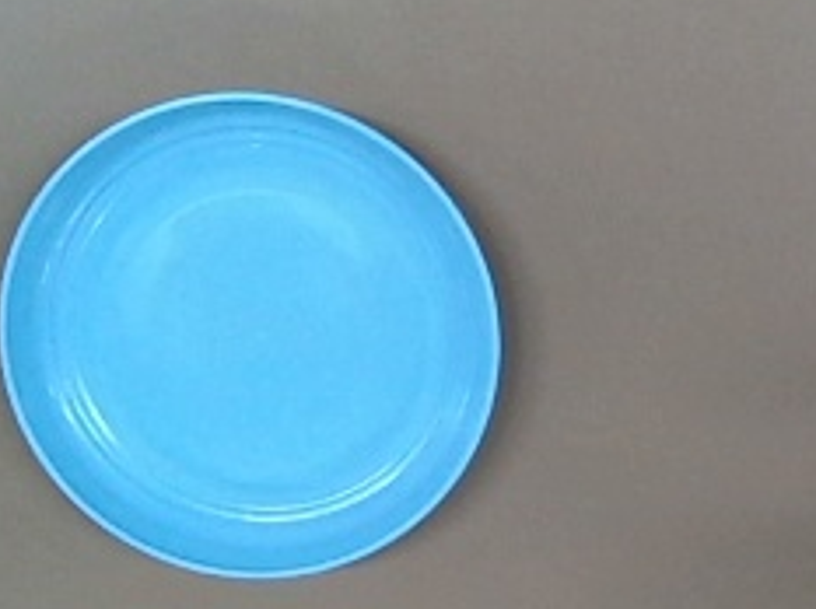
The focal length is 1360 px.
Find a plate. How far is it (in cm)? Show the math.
Pixel: (246, 292)
Edges: (1, 336), (499, 336)
Apparent size = 499 - 1 = 498 px
Physical size ≈ 19.7 cm
Depth = focal length * physical size / apparent size = 1360 * 19.7 / 498 = 53.8 cm
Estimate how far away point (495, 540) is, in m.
0.586
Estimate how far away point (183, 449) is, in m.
0.564
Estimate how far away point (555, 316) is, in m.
0.566
